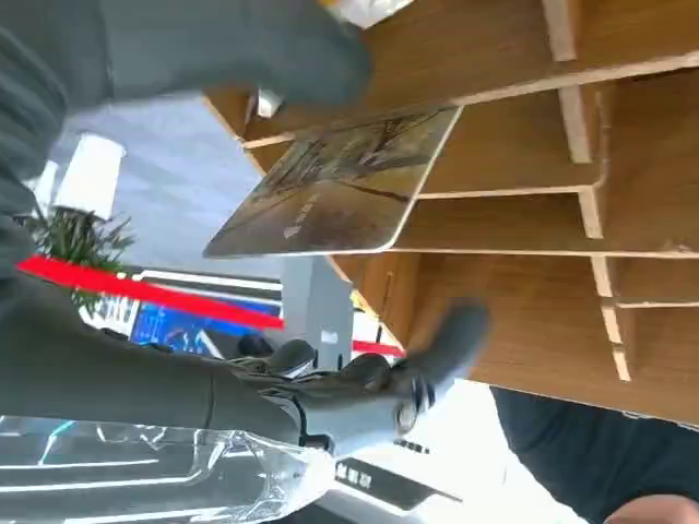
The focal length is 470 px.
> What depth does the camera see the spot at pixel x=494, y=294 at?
Roughly 0.218 m.
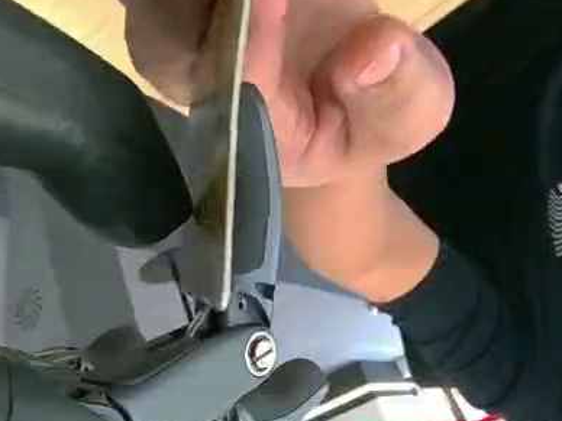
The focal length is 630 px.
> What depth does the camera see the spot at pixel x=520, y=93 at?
Roughly 0.804 m.
